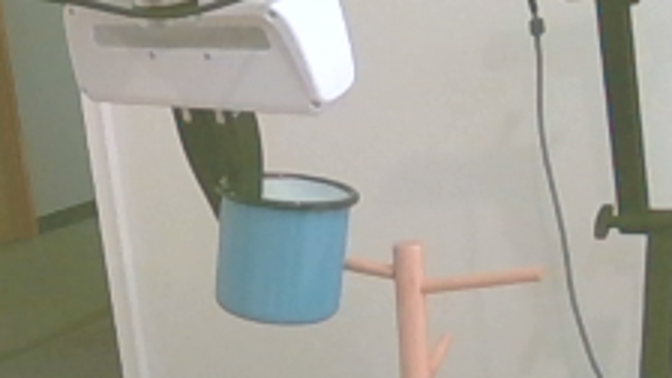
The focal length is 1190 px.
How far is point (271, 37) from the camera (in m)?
0.659
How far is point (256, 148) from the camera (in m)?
0.744
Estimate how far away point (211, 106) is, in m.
0.724
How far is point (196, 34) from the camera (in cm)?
69.4
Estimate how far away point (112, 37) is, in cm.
74.2
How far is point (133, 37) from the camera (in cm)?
73.0
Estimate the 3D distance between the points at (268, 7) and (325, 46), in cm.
3.9
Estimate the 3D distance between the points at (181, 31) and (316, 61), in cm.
9.7
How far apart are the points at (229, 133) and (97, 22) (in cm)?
11.0
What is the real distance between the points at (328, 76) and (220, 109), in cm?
8.9
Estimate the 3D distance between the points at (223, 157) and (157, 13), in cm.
10.3
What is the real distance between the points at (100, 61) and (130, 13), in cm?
5.0
